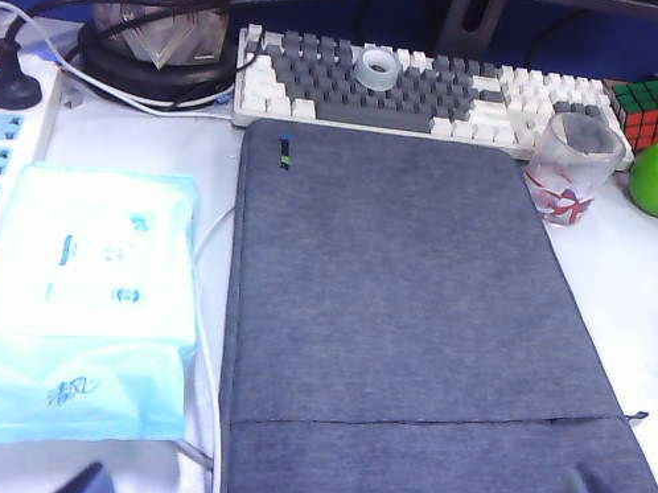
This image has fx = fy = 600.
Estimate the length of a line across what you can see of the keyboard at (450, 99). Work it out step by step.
Actual size ≈ 43.1 cm
Edge pixels: (238, 74), (617, 119)
Size in the image = √((617 − 238)² + (119 − 74)²) = 382 px
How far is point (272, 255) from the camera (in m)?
0.448
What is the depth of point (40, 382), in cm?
31.1
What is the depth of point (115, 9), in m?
0.546
